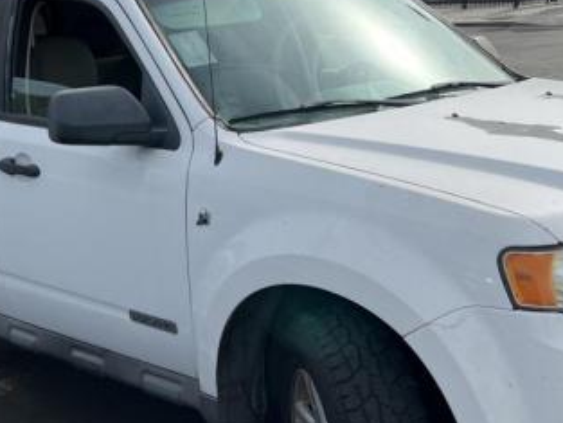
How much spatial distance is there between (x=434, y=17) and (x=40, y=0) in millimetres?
1555

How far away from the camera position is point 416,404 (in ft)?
9.89

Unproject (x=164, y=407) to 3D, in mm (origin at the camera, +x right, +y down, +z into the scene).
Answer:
(-474, 798, 4730)

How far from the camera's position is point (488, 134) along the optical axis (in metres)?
3.29

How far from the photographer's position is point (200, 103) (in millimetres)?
3583

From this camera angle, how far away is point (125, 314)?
150 inches

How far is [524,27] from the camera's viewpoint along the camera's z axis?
25.6 meters

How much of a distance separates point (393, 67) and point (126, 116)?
1.04m

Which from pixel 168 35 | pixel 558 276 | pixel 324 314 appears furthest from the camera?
pixel 168 35

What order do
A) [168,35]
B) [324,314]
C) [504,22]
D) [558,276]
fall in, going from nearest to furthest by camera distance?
[558,276]
[324,314]
[168,35]
[504,22]

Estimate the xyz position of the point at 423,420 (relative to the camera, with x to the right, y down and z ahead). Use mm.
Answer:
(374, 549, 3012)

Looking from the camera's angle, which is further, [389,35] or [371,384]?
[389,35]

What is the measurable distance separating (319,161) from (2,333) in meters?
1.85

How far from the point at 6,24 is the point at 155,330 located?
146cm

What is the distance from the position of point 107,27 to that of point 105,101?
2.45 feet

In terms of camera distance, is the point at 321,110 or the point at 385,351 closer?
the point at 385,351

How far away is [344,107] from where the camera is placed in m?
3.71

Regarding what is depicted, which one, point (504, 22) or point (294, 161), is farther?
point (504, 22)

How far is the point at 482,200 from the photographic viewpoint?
2.81 meters

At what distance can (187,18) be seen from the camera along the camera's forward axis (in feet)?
12.8

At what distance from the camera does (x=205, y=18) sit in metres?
3.84

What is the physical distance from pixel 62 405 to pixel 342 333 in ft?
7.03

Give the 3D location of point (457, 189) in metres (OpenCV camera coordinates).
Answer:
(0.45, -0.05, 2.87)
